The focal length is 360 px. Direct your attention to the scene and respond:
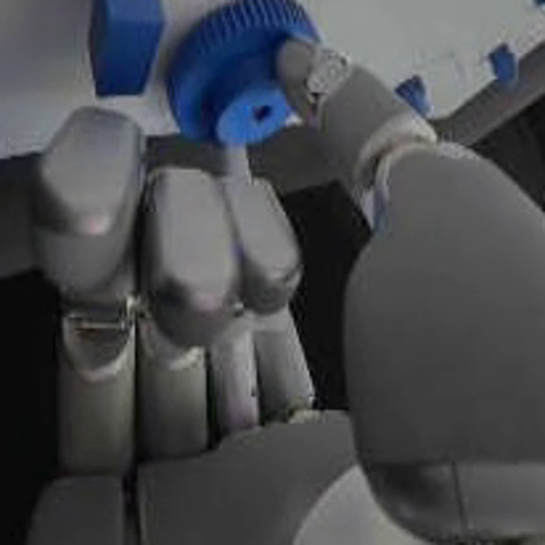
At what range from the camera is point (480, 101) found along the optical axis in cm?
36.8

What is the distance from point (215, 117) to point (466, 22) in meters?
0.154

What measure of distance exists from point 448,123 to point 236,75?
38.5 centimetres

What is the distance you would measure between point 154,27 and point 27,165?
4.64 inches

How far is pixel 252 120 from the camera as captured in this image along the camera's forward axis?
132mm

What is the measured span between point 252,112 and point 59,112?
0.236 ft

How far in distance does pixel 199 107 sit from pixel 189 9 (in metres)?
0.036

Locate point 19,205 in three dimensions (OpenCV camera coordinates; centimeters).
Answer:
(-13.4, -2.4, 16.3)

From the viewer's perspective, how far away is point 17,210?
0.540 feet

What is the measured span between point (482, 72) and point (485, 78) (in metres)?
0.021

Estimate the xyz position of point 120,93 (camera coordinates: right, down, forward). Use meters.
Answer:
(-0.037, -0.032, 0.076)

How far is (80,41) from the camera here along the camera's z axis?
3.45 inches

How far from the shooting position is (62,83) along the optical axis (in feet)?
0.324

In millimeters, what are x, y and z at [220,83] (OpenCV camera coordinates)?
(-19, -51, 115)

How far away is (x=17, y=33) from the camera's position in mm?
74

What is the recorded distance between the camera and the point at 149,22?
62 mm

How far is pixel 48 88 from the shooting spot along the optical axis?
0.320 feet

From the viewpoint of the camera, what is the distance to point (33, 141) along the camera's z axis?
0.116 m
